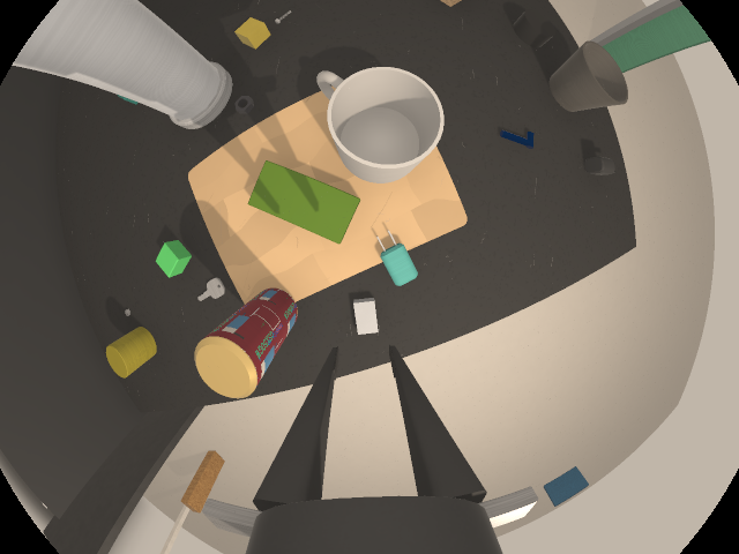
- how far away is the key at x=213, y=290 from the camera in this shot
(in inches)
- It's roughly 10.8 inches from the lens.
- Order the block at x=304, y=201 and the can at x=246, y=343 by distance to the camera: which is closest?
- Pretty sure it's the can.
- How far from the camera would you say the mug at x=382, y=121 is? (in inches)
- The mug at x=382, y=121 sits about 9.3 inches away.
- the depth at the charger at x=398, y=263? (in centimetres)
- Close to 25.8 centimetres.
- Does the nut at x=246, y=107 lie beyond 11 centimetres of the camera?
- yes
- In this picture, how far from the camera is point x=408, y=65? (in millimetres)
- 223 millimetres from the camera.
